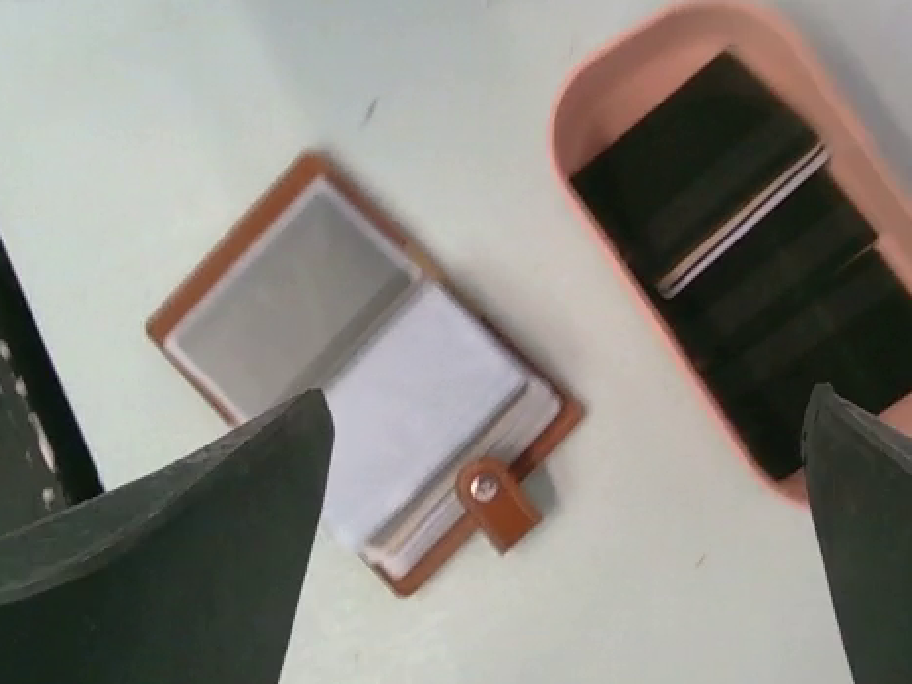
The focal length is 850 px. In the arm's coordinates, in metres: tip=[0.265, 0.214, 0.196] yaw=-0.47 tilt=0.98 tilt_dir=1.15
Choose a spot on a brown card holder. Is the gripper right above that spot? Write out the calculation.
Brown card holder: pixel (505, 513)
Spot straight below the gripper: (599, 398)
Error right in the picture ≈ -0.035 m
Error up in the picture ≈ -0.044 m
Picture right, in the arm's axes = (cos(yaw), sin(yaw)) = (cos(-0.47), sin(-0.47)) = (0.892, -0.453)
Picture up, in the arm's axes = (-sin(yaw), cos(yaw)) = (0.453, 0.892)
Move = error right × picture right + error up × picture up = -0.035 × (0.892, -0.453) + (-0.044) × (0.453, 0.892) = (-0.051, -0.023) m
New position = tip + move = (0.265, 0.214) + (-0.051, -0.023) = (0.214, 0.191) m
Length of the move = √((-0.051)² + (-0.023)²) = 0.056 m
Lined up (within 0.02 m)? 0.056 ≥ 0.02, so no
